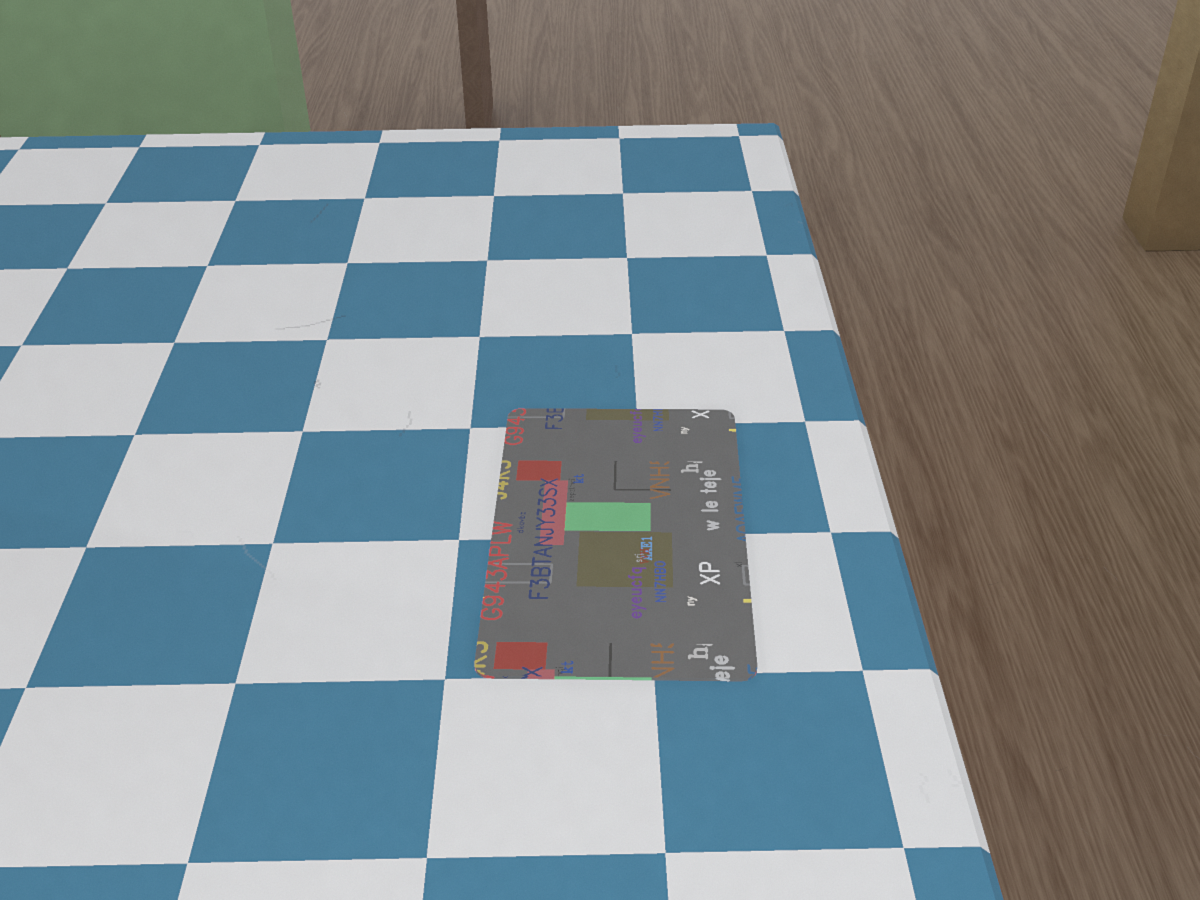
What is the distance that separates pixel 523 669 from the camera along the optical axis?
25.3cm

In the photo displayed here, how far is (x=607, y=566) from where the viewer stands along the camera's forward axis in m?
0.28

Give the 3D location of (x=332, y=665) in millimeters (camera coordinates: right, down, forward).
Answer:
(-51, 41, 256)

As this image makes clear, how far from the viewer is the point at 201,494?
297mm

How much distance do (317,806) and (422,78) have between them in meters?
2.80

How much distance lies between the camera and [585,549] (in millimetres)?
280

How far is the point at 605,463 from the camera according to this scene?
30.3cm

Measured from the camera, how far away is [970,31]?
120.23 inches

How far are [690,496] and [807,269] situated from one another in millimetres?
106

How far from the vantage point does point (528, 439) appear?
12.21 inches

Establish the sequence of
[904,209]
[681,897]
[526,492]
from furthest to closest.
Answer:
[904,209] > [526,492] > [681,897]

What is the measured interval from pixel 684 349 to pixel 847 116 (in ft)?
8.16

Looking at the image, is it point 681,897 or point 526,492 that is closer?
point 681,897

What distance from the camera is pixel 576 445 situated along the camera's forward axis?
12.13 inches

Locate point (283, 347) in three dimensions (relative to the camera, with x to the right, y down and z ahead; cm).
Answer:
(-8.2, -2.6, 34.4)

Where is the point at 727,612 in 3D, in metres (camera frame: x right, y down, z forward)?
(0.025, 0.032, 0.264)

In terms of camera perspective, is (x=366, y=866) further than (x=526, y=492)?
No

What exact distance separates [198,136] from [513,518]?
0.754 feet

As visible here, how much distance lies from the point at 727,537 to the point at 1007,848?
3.820 feet

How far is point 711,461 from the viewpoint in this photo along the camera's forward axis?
0.30 metres

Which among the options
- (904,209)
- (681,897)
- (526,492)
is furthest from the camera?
(904,209)

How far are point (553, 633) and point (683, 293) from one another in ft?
0.43
